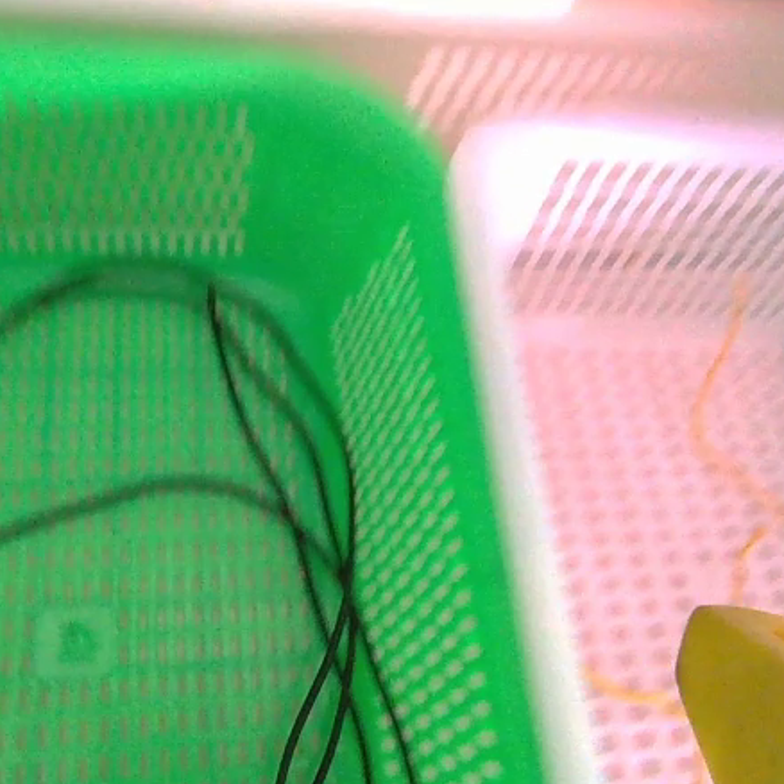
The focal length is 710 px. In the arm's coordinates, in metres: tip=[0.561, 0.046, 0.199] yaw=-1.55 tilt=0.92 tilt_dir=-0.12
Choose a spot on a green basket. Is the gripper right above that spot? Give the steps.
Green basket: pixel (63, 188)
Where the gripper would land: (237, 698)
Gap right in the image ≈ -0.079 m
Gap up in the image ≈ 0.179 m
Image right, in the arm's axes = (cos(yaw), sin(yaw)) = (cos(-1.55), sin(-1.55)) = (0.021, -1.000)
Image up, in the arm's axes = (-sin(yaw), cos(yaw)) = (1.000, 0.021)
Move = gap right * image right + gap up * image up = -0.079 * (0.021, -1.000) + 0.179 * (1.000, 0.021) = (0.177, 0.083) m
Target = tip + move = (0.561, 0.046) + (0.177, 0.083) = (0.738, 0.129) m
Length of the move = sqrt(0.177^2 + 0.083^2) = 0.195 m
Lined up (within 0.02 m)? 0.195 >= 0.02, so no
